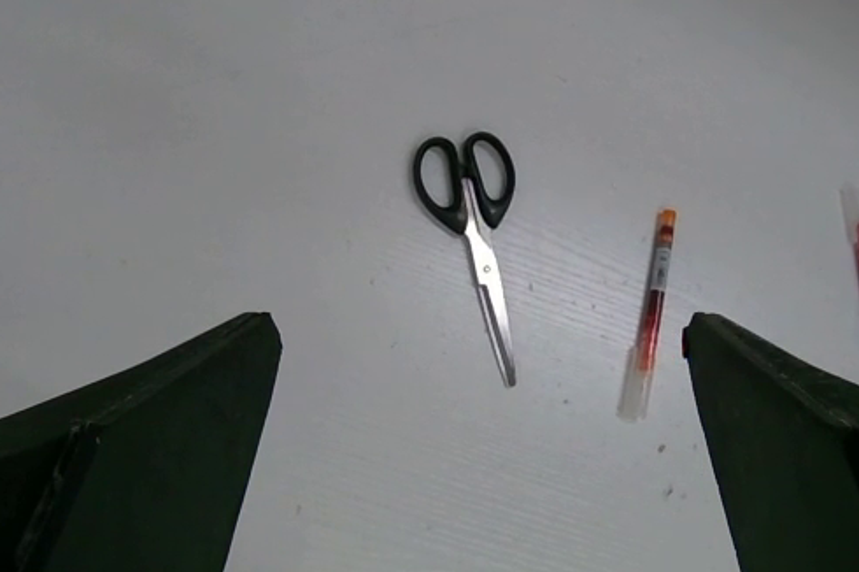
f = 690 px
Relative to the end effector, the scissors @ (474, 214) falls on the left.
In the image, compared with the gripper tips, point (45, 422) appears lower.
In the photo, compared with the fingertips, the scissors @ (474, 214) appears higher.
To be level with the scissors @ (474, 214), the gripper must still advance 7.9 inches.
